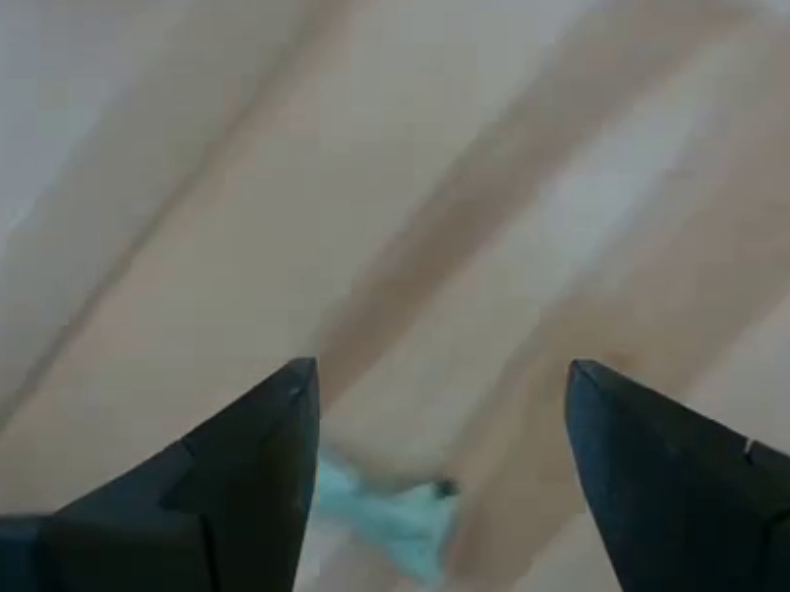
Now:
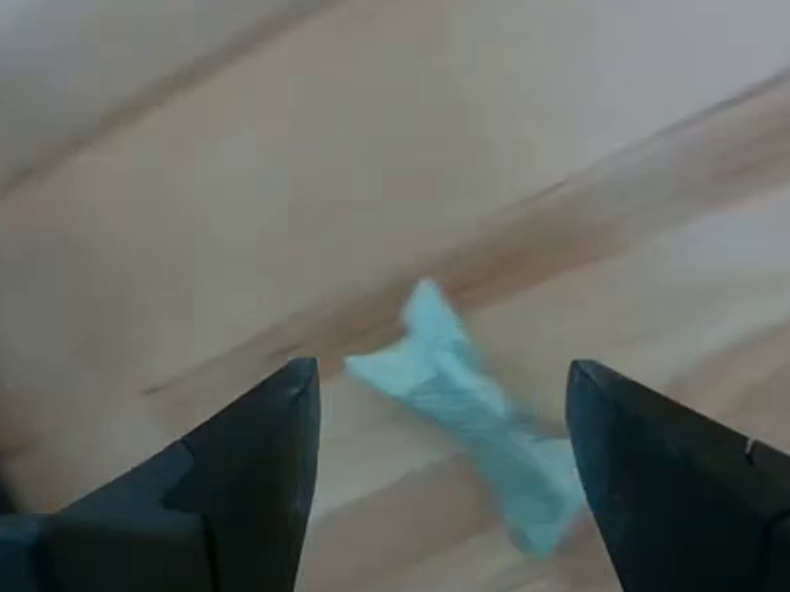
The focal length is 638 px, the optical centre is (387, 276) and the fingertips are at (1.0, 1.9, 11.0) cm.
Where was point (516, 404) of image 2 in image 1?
[364, 478]
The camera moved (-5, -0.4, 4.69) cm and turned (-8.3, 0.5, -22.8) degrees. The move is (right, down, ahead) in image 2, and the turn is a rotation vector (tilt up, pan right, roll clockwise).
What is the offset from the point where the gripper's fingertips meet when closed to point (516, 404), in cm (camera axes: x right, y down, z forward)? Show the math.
Match in image 1: (364, 478)
Lens distortion: small
With the camera's turn undone = (364, 478) rotated by (8.3, -0.5, 22.8) degrees = (303, 358)
Disparity in x = 303 - 516 = -213 px
Pixels from centre = 303 - 387 = -84 px
Depth = (focal length × move right - pixels from centre × move ahead) / disparity = (638 × (-5) - (-84) × 4.69) / (-213) = (-3190 - (-393.96)) / (-213) = -2796.04 / (-213) = 13.1 cm
Right of the camera = (x - centre x) × depth / focal length = (516 - 387) × 13.1 / 638 = 2.6 cm
Down from the camera = (y - centre y) × depth / focal length = (404 - 276) × 13.1 / 638 = 2.6 cm
Offset = (right, down, depth) - fingertips = (2.6, 2.6, 13.1) - (1.0, 1.9, 11.0) = (1.6, 0.7, 2.1) cm
Between the fingers? no
